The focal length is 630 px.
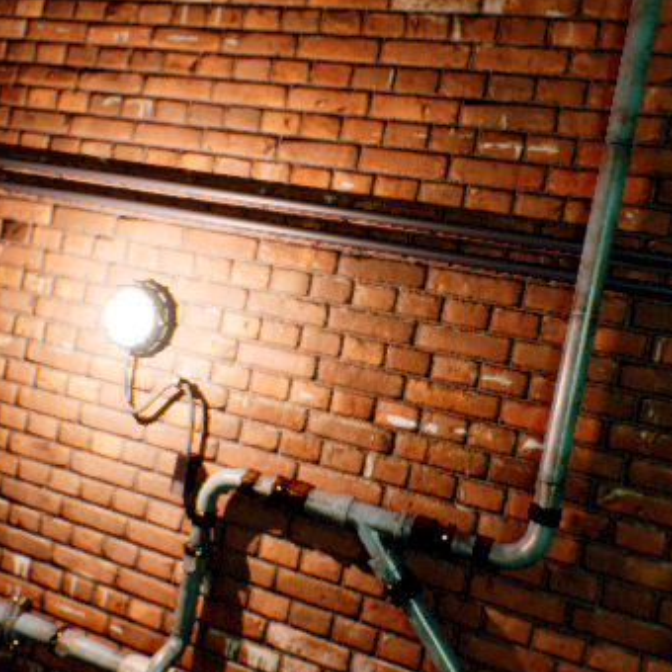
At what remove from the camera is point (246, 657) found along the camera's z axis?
2.22 metres

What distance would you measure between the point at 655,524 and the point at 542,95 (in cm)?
134

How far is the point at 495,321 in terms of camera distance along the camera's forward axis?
6.40 ft

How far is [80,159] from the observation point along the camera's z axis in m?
2.61

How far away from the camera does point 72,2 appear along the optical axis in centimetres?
267

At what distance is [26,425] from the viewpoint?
264cm

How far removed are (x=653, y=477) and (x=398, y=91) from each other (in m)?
1.47

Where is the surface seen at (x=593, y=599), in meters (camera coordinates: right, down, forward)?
(0.77, 0.78, 1.80)

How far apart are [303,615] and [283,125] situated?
1693mm

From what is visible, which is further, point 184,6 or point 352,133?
point 184,6

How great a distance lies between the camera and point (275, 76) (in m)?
2.30

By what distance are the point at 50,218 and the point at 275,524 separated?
1.52 metres

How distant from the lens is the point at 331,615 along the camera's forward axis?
83.1 inches

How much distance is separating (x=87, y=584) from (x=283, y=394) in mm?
1081

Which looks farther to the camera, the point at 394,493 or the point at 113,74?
the point at 113,74

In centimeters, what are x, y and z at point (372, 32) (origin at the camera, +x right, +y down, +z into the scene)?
(13, -104, 216)

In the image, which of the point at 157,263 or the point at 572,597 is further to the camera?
the point at 157,263

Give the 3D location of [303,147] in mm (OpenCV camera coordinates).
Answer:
(-103, -661, 2241)

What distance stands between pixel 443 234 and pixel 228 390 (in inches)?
37.0

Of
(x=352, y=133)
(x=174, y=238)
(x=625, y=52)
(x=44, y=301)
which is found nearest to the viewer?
(x=625, y=52)

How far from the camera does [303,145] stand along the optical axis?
224 centimetres

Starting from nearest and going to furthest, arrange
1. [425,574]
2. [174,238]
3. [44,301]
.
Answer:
[425,574]
[174,238]
[44,301]

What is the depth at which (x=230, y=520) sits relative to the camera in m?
2.27
